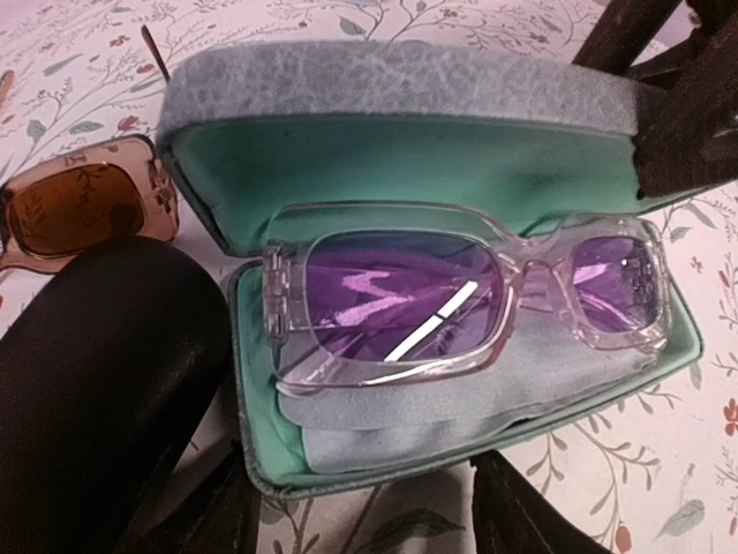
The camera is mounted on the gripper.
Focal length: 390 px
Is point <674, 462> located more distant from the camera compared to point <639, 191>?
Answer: yep
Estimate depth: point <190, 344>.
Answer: 3.4 inches
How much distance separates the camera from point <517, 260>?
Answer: 3.9 inches
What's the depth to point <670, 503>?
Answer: 3.8 inches
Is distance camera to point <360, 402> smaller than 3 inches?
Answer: nope
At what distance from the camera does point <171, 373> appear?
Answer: 3.2 inches
